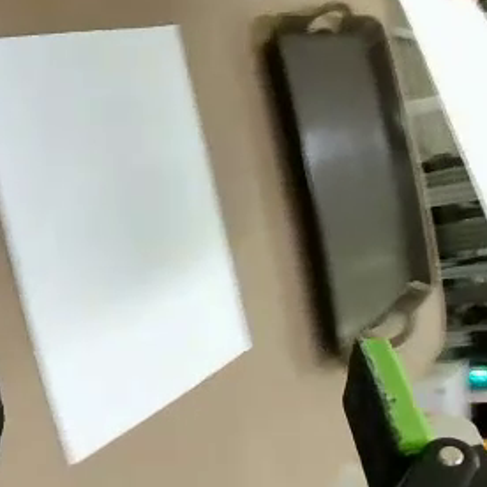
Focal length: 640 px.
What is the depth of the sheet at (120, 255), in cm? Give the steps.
Actual size ≈ 29.6 cm
Edges: (68, 33), (156, 409)
Size in the image = √((156 − 68)² + (409 − 33)²) = 386 px
Depth = focal length × actual size ÷ size in the image = 640 × 29.6 ÷ 386 = 49.1 cm
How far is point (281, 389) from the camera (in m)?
0.59
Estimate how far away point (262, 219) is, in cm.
60.3
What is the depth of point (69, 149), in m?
0.45
